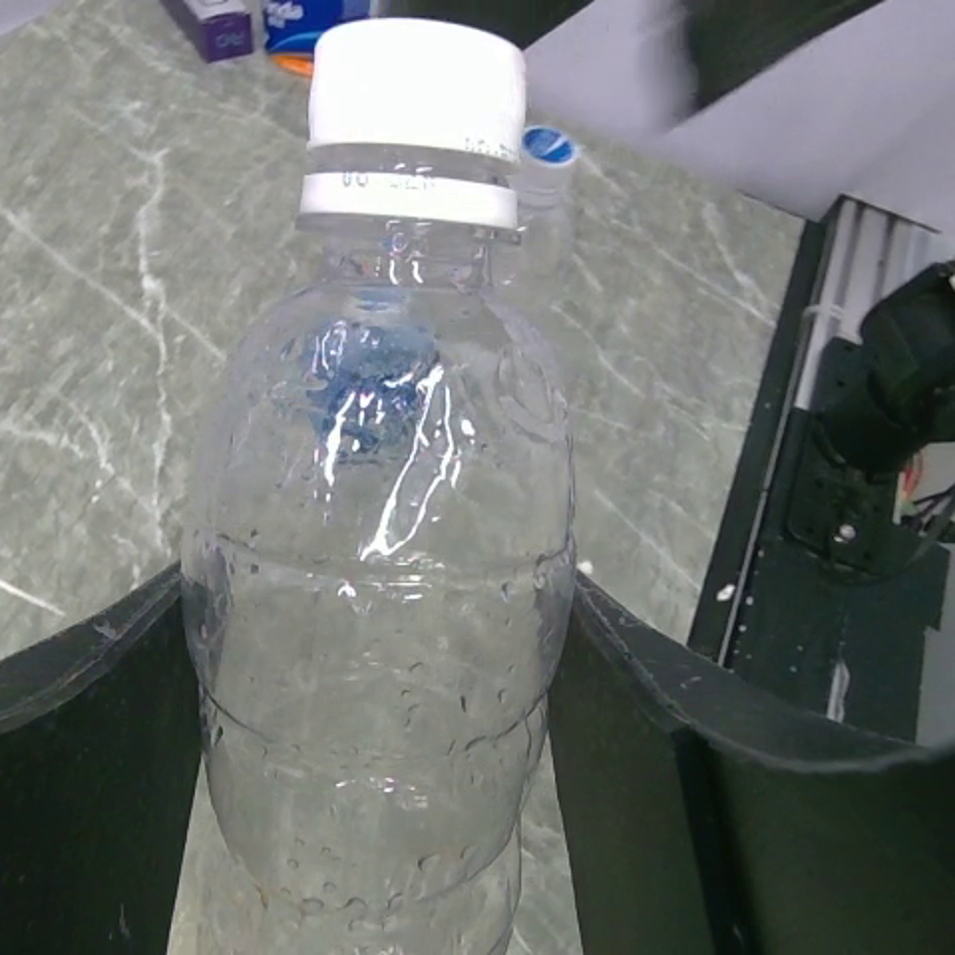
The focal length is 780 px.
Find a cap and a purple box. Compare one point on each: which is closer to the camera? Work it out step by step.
Cap: at (398, 80), depth ~ 11.0 cm
Purple box: at (207, 34), depth ~ 67.7 cm
Depths: 11.0 < 67.7
Closer to the camera: cap
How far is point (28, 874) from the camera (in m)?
0.074
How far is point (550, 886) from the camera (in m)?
0.397
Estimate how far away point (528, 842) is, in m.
0.406
